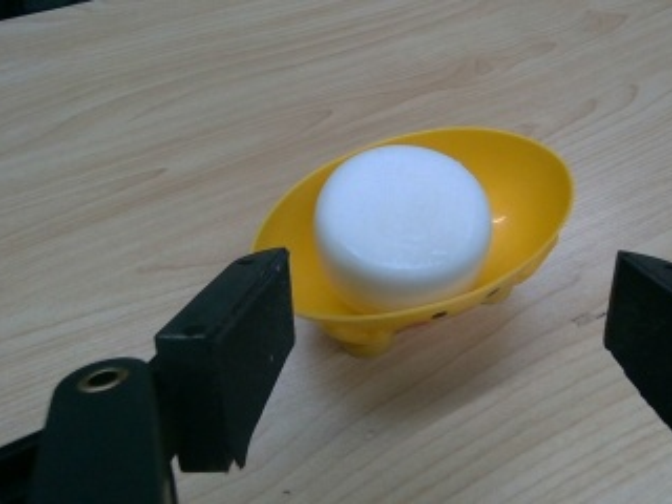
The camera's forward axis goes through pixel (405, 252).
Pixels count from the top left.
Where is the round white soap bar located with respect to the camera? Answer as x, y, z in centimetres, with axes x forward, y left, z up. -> (15.7, 0.0, 1.2)
